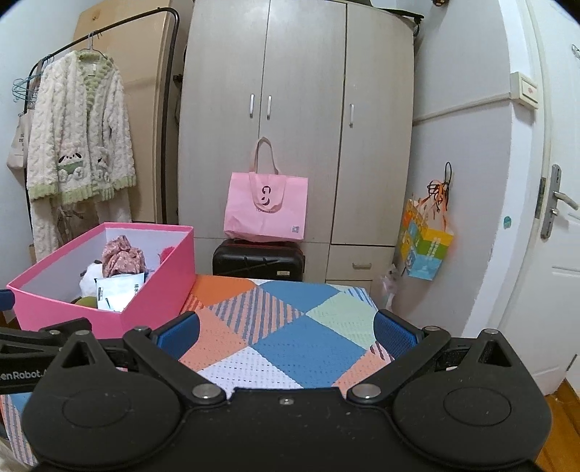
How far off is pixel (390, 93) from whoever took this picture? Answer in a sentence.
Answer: Seen from the camera, pixel (390, 93) lies at a depth of 100.4 cm.
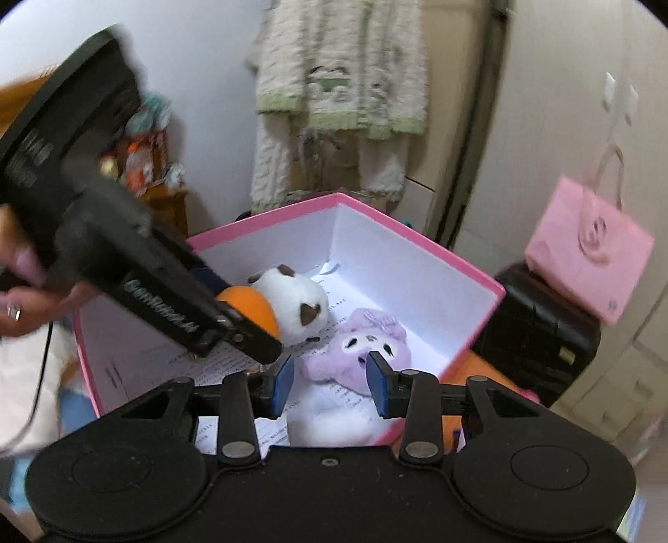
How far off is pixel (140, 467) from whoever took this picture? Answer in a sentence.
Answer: Seen from the camera, pixel (140, 467) lies at a depth of 4.4 cm.
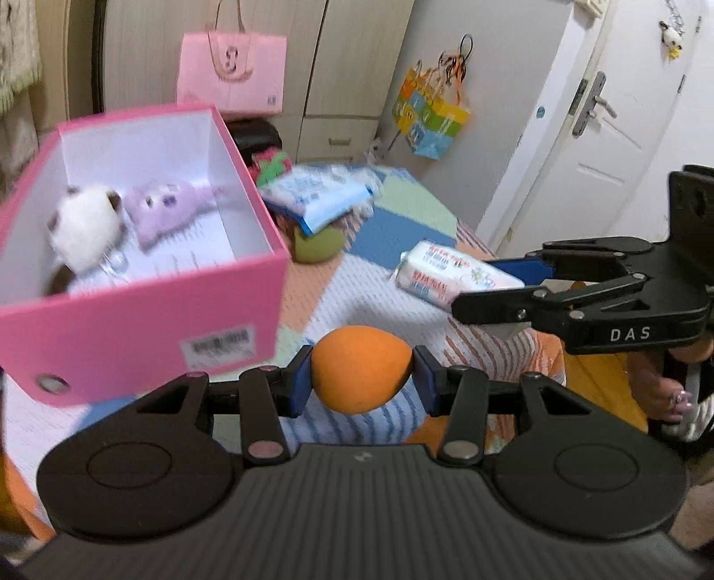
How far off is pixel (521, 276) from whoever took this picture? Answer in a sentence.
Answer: Seen from the camera, pixel (521, 276) lies at a depth of 20.1 cm.
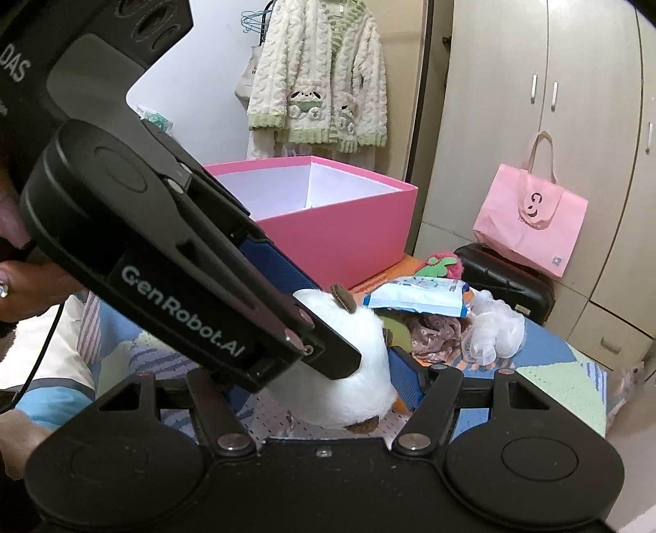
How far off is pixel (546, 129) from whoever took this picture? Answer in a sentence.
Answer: Seen from the camera, pixel (546, 129) lies at a depth of 66.6 cm.
